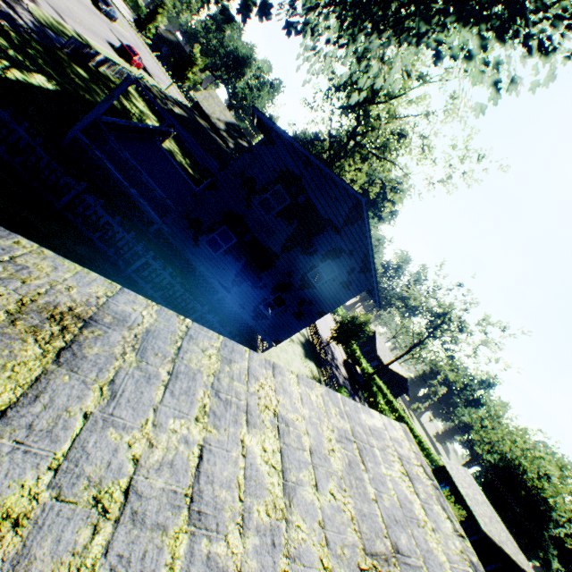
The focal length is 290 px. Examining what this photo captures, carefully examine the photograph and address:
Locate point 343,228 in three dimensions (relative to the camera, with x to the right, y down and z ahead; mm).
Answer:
(3162, -3162, 15688)

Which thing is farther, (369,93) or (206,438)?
(369,93)

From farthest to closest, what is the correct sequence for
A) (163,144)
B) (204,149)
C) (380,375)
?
(380,375)
(163,144)
(204,149)

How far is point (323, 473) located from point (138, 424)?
1.60 m

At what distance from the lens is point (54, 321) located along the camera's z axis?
6.75ft

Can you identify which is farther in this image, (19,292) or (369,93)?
(369,93)

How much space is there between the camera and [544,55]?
7.76 meters

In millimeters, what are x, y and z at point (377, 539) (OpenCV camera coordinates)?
(734, 2030, 2291)

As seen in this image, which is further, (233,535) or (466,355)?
(466,355)

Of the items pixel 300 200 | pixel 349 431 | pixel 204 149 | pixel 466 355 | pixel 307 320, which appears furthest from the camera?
pixel 466 355

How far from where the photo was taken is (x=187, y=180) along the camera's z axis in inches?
909

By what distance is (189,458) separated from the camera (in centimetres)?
188

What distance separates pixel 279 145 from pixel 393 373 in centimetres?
6007

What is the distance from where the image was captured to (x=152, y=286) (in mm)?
11859

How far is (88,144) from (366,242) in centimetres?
1432

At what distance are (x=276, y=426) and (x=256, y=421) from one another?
0.21 metres

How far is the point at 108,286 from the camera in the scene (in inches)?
105

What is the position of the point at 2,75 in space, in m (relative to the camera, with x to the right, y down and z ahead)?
(-11.92, -8.84, 12.02)

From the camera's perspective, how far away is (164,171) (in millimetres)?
19875

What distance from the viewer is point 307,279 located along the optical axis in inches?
663

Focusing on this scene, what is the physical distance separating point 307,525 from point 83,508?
143 centimetres

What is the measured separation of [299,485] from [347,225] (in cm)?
1461

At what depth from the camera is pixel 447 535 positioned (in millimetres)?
2840
